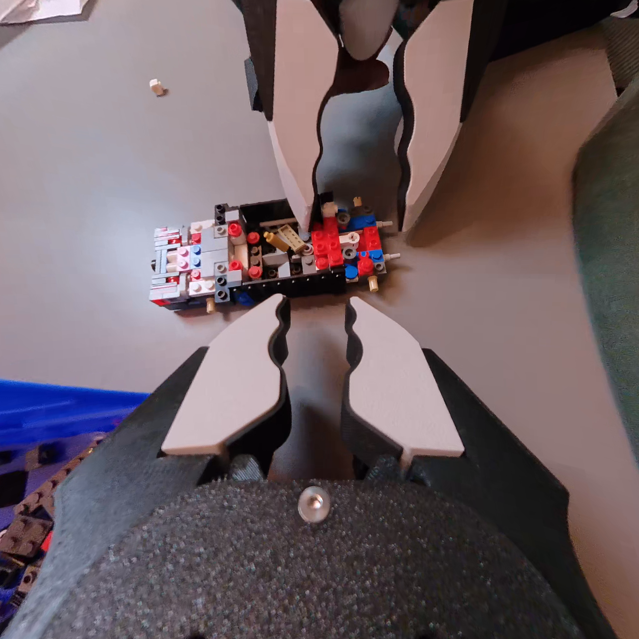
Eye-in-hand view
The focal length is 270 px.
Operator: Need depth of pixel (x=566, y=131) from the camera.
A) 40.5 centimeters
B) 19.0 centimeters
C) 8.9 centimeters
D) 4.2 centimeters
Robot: B)
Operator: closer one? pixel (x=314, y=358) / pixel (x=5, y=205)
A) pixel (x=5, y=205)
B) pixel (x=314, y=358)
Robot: B)
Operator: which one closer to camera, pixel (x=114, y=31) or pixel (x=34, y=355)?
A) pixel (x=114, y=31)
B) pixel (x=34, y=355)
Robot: B)
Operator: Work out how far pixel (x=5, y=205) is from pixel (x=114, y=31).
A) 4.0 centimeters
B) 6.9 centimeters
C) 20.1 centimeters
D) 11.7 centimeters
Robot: C)
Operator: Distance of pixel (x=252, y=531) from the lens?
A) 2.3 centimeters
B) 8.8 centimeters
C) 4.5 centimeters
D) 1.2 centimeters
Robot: C)
